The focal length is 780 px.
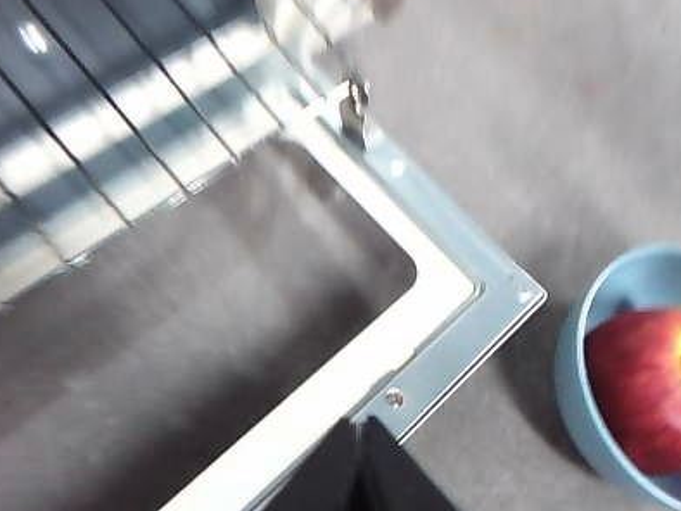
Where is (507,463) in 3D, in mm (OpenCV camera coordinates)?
(78, 97, 366)

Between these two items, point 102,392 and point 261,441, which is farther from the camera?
point 102,392

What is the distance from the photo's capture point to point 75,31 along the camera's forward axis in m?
0.35

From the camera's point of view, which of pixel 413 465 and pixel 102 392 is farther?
pixel 102 392

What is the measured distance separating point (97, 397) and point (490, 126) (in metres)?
0.25

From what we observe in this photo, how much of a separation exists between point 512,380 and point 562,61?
20.9cm

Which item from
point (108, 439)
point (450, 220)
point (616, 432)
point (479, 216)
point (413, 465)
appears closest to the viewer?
point (413, 465)

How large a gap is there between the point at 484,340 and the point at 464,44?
0.20 m

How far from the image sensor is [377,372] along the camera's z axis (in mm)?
319

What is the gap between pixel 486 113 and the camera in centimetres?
44.3

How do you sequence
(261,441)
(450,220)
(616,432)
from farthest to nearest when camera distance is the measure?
(450,220) → (616,432) → (261,441)

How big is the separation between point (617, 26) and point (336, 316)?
28.6 cm

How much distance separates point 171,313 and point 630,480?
0.21 m

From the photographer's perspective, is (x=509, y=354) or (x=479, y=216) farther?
(x=479, y=216)

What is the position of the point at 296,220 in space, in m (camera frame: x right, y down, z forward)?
(-0.021, -0.017, 0.381)

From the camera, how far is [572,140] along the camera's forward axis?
45.5 cm

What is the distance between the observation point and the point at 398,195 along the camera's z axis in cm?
37.1

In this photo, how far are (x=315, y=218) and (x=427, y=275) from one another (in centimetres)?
6.7

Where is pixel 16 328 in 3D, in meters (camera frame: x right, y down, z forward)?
(-0.131, 0.030, 0.323)

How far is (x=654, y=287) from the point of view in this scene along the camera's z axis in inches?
15.21

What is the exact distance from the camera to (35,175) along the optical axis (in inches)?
12.59

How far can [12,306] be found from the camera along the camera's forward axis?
326 millimetres

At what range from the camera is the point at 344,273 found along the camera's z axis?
0.38 m
